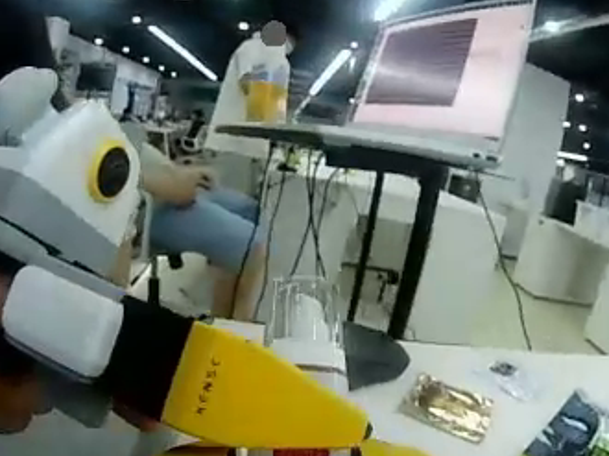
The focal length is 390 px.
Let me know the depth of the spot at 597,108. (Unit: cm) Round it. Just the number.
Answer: 423
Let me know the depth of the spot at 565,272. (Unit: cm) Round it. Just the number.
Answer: 291
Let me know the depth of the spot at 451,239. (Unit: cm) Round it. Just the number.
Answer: 178
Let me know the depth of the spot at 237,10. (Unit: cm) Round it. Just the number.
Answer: 442
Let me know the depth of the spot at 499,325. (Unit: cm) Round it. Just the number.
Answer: 226
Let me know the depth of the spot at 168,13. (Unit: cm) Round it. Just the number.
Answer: 457
